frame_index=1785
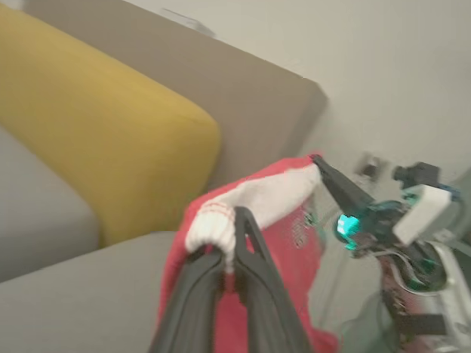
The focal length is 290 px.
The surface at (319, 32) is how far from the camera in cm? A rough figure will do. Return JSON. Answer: {"result_cm": 109}
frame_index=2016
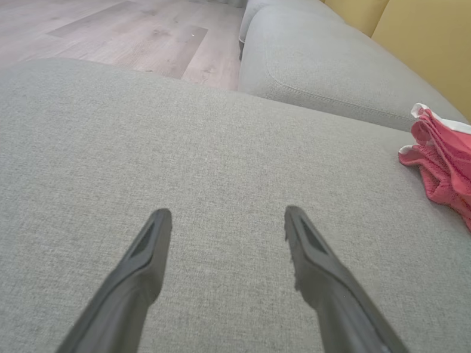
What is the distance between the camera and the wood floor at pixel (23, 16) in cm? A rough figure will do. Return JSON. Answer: {"result_cm": 162}
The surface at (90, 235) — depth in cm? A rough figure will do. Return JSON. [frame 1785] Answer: {"result_cm": 71}
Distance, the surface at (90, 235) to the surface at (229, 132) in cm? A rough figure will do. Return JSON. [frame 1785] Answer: {"result_cm": 54}
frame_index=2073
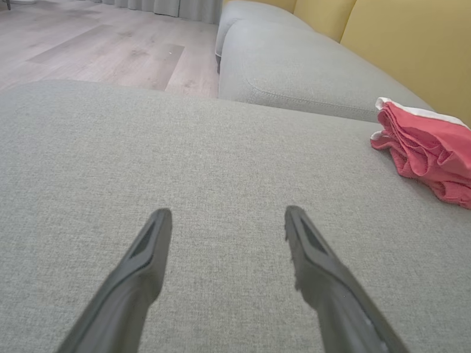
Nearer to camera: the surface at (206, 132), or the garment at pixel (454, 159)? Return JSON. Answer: {"result": "garment at pixel (454, 159)"}
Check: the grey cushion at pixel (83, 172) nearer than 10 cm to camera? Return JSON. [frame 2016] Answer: {"result": false}
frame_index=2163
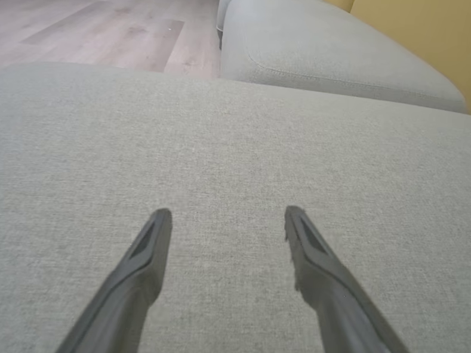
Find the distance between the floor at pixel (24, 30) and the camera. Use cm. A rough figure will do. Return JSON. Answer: {"result_cm": 158}
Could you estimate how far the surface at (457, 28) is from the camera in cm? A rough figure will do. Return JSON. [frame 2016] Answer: {"result_cm": 94}
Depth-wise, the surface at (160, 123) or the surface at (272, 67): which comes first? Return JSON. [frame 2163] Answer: {"result": "surface at (160, 123)"}
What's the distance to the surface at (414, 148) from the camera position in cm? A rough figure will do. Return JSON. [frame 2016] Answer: {"result_cm": 33}
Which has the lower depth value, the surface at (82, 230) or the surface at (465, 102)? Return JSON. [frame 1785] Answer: {"result": "surface at (82, 230)"}
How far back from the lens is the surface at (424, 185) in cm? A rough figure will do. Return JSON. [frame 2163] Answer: {"result_cm": 27}
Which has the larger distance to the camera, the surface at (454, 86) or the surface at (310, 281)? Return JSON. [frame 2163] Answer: {"result": "surface at (454, 86)"}
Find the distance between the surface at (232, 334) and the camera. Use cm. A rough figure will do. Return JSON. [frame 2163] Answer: {"result_cm": 15}
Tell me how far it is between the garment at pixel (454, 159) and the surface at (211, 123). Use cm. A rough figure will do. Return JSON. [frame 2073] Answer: {"result_cm": 26}
